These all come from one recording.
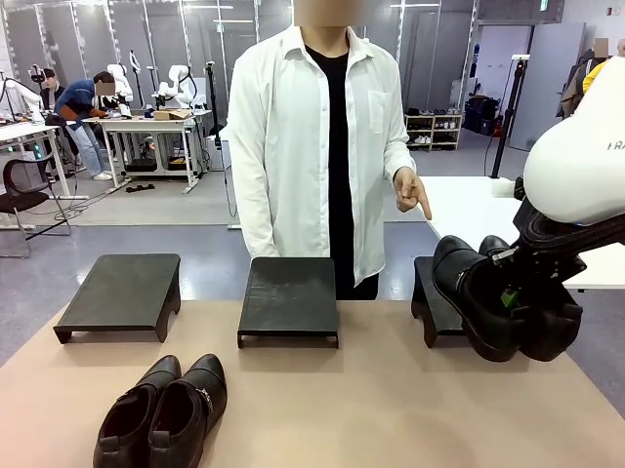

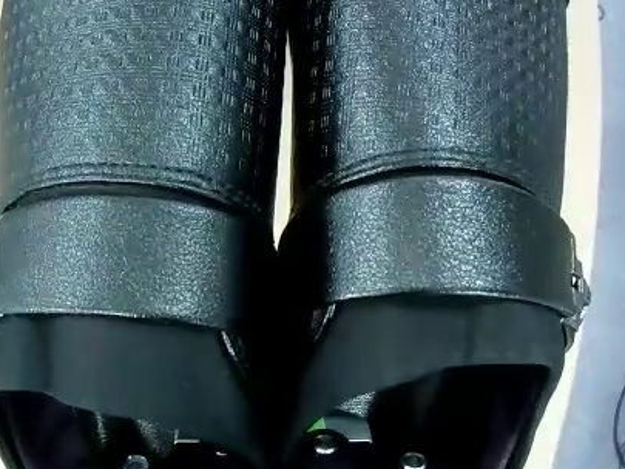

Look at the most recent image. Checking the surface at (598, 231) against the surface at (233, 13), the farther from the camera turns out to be the surface at (598, 231).
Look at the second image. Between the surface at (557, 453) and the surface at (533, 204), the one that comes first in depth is the surface at (533, 204).
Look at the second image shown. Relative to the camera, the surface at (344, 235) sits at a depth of one hundred one millimetres.
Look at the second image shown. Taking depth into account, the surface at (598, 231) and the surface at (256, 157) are one thousand three hundred eighty-three millimetres apart.
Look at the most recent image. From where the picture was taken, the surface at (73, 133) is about ninety-seven millimetres away.
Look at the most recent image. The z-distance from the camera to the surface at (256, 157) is one hundred eleven millimetres.
